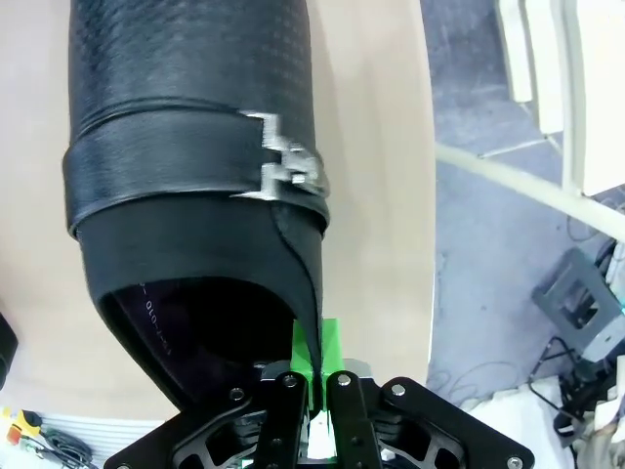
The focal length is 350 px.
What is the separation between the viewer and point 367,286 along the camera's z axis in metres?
0.216

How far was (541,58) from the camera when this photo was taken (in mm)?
535

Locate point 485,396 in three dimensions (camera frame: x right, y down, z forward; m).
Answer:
(1.141, 1.006, 1.990)

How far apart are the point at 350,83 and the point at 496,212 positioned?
1.276 m

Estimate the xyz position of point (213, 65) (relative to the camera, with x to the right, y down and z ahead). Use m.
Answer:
(-0.024, -0.044, 0.079)

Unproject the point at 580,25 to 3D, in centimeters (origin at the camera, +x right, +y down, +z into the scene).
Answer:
(34.7, -28.0, 29.7)

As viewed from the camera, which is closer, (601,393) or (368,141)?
(368,141)

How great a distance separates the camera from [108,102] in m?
0.073

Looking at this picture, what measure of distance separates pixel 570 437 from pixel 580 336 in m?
0.843

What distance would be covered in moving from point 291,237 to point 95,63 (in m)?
0.072

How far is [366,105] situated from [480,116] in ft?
3.502

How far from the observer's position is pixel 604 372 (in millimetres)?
1389

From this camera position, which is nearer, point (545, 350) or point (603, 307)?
point (603, 307)

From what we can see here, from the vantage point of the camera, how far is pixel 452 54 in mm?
907

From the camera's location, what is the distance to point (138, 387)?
0.271 m

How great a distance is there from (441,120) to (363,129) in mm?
1002

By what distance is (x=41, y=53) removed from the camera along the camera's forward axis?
0.121 m

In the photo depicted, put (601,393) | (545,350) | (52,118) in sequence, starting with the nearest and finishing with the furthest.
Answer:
(52,118), (601,393), (545,350)

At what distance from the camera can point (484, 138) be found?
1058 millimetres

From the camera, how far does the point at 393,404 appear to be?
0.305 ft

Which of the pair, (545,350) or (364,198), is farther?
(545,350)

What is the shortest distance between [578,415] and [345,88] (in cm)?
217.2

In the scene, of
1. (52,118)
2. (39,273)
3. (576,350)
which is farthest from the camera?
(576,350)
